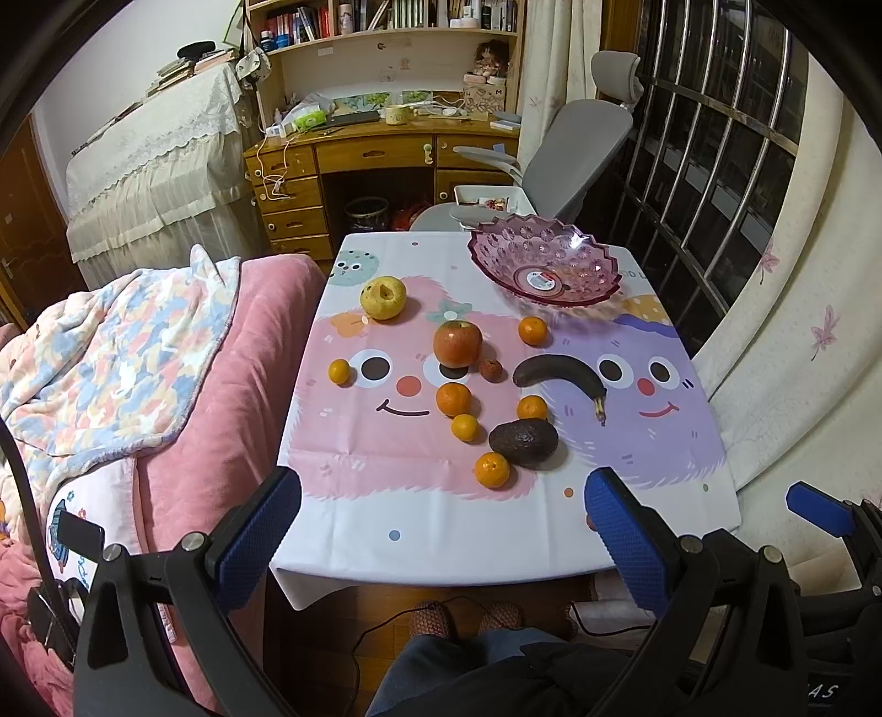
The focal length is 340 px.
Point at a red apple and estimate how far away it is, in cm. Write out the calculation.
Position in the image: (457, 340)
Endpoints: (433, 344), (481, 344)
Size in pixels = 481 − 433 = 48 px
True size ≈ 6.4 cm
Depth = focal length × true size ÷ size in pixels = 340 × 6.4 ÷ 48 = 45.3 cm
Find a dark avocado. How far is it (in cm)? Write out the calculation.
Position in the image: (528, 442)
Endpoints: (489, 441), (558, 441)
Size in pixels = 558 − 489 = 69 px
True size ≈ 8.0 cm
Depth = focal length × true size ÷ size in pixels = 340 × 8.0 ÷ 69 = 39.4 cm
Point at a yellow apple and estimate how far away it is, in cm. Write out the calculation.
Position in the image: (384, 294)
Endpoints: (360, 298), (406, 298)
Size in pixels = 406 − 360 = 46 px
True size ≈ 7.1 cm
Depth = focal length × true size ÷ size in pixels = 340 × 7.1 ÷ 46 = 52.5 cm
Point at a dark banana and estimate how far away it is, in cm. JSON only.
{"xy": [543, 367], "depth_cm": 45.6}
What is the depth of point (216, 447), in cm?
53.6
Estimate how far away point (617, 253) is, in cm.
67.5
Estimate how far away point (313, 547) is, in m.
0.334
